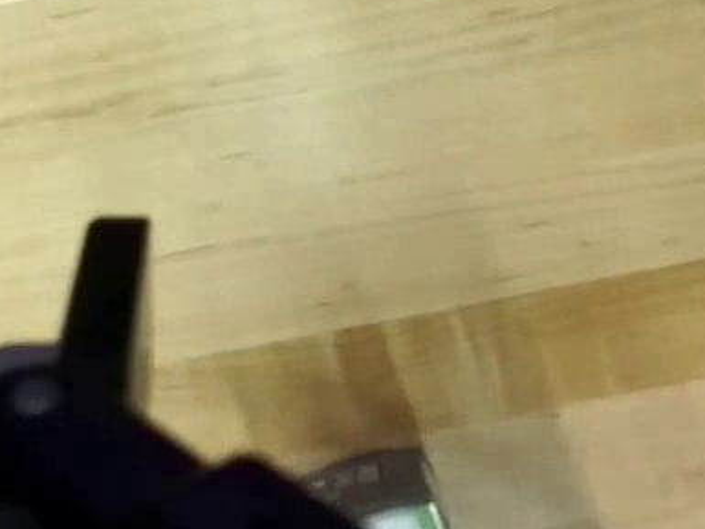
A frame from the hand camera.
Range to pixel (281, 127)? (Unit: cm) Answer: The camera is 31.6 cm from pixel (281, 127).
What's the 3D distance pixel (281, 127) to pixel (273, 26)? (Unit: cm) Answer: Just about 2.4 cm.
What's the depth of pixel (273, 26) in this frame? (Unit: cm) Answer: The depth is 31.6 cm.
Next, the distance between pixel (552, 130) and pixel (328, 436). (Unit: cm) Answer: Around 8.8 cm.
